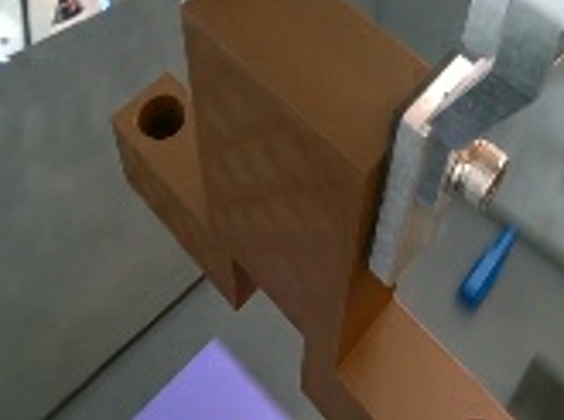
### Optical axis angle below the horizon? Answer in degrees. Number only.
41

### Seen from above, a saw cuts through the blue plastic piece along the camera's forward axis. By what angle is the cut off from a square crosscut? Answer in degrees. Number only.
47

